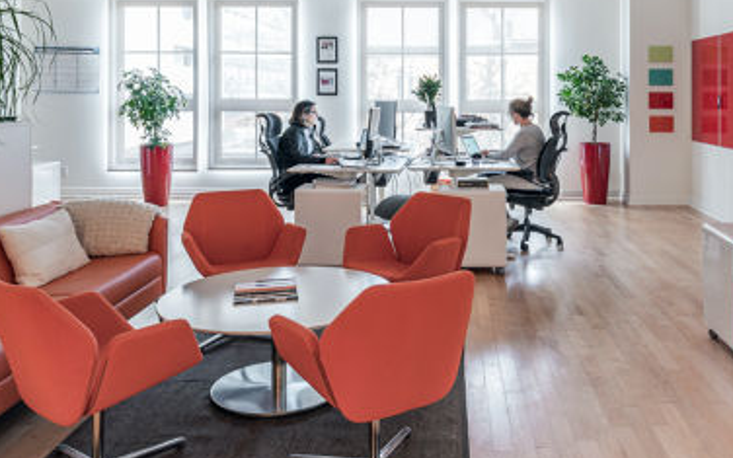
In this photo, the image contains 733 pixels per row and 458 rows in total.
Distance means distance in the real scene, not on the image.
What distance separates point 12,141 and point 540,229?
4.45m

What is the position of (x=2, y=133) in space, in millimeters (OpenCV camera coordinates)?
(-2098, -562, 4988)

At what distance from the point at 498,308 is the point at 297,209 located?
1824 millimetres

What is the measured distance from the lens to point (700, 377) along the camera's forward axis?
425cm

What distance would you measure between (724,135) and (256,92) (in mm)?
6076

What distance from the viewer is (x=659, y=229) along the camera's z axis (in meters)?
8.75

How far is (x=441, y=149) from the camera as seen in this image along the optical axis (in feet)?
24.8

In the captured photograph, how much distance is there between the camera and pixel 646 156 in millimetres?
10469

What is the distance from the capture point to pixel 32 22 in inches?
447

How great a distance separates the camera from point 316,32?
36.6ft

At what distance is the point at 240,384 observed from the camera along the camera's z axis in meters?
4.24

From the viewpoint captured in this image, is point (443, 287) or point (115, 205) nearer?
point (443, 287)

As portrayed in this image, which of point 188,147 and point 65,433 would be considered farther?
point 188,147

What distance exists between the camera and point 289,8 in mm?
11330

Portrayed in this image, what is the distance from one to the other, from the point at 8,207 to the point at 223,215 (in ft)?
4.03

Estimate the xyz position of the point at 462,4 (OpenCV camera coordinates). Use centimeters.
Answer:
(131, -304, 1112)

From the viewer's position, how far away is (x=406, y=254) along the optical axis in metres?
4.88

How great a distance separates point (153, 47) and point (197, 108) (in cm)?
105

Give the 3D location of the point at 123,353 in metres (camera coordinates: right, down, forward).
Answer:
(-0.82, 0.42, 2.96)

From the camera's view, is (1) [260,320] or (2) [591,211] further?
(2) [591,211]

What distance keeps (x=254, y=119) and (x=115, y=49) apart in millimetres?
2112

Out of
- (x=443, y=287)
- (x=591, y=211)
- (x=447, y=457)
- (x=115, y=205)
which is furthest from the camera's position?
(x=591, y=211)

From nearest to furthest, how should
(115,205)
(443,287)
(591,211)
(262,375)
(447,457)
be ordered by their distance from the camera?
(443,287) < (447,457) < (262,375) < (115,205) < (591,211)
